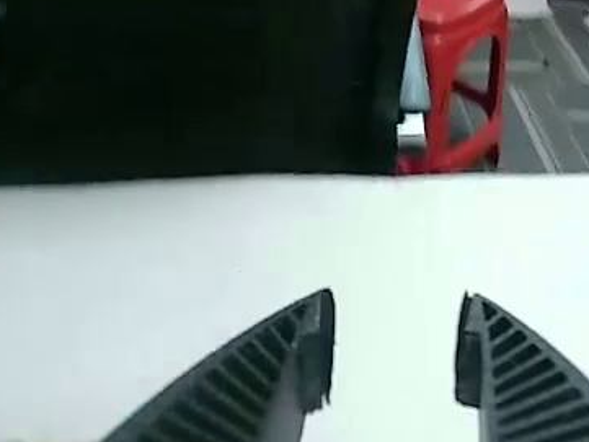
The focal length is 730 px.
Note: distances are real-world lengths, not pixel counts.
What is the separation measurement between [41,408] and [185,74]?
27.6cm

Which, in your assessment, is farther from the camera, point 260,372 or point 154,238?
point 154,238

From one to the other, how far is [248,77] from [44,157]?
19.2cm

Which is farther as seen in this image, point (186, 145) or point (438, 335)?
point (186, 145)

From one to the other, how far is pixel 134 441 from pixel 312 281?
0.314 meters

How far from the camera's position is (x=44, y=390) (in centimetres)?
36.8

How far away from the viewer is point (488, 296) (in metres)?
0.393

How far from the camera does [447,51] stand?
1.124 meters

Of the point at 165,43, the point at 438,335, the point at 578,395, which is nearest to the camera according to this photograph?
the point at 578,395

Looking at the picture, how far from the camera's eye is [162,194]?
1.521ft

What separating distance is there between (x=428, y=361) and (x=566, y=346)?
7.3 centimetres

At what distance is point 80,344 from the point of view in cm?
38.6

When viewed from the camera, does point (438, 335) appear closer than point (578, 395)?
No

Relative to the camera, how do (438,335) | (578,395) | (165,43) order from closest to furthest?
(578,395), (438,335), (165,43)

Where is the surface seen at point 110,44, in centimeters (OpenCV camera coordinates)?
(-13.0, -12.6, 54.1)

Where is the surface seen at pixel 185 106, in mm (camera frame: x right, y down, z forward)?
(-83, -88, 579)

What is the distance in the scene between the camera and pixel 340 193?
0.457 meters

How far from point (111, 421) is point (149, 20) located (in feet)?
0.926

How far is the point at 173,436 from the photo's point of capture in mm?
95

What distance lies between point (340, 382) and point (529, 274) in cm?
12.6

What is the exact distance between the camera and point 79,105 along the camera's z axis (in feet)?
1.927

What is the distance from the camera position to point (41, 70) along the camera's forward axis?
566 mm

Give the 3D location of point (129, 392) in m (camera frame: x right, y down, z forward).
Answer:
(-0.077, 0.080, 0.364)
